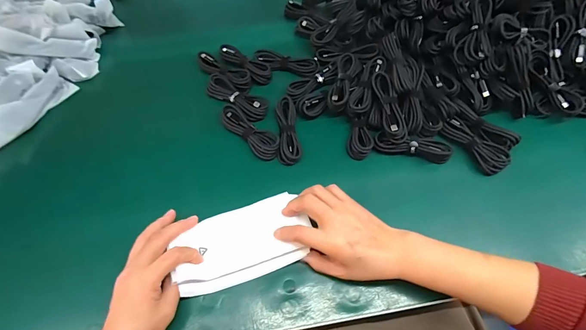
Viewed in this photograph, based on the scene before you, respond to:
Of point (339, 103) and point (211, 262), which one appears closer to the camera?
point (211, 262)

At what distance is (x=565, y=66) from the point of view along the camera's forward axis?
0.491 m

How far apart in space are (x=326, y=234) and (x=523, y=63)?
38.4 centimetres

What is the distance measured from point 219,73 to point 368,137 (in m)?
0.265

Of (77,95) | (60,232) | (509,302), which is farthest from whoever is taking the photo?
(60,232)

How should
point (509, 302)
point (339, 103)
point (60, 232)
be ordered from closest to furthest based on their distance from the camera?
point (509, 302)
point (339, 103)
point (60, 232)

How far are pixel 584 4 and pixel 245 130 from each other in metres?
0.571

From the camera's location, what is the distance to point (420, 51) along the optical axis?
1.681 ft

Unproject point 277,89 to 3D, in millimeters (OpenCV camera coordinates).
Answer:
(-26, -127, 515)

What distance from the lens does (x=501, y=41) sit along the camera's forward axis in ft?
1.554

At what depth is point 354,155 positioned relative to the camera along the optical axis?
451 mm

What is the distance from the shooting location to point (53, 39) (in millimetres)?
507

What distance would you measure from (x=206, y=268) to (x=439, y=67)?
18.29 inches

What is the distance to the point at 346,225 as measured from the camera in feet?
1.089

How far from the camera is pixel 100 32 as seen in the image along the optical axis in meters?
0.568

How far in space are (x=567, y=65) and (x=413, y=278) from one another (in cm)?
44.9

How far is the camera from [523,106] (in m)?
0.467

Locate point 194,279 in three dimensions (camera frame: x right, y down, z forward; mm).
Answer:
(-112, 130, 349)

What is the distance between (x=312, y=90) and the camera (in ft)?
1.624

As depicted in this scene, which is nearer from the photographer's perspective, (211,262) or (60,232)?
(211,262)

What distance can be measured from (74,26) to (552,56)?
78.3 cm

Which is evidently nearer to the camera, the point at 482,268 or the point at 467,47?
the point at 482,268

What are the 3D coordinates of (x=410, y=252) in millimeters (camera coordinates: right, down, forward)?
(128, 95, 336)
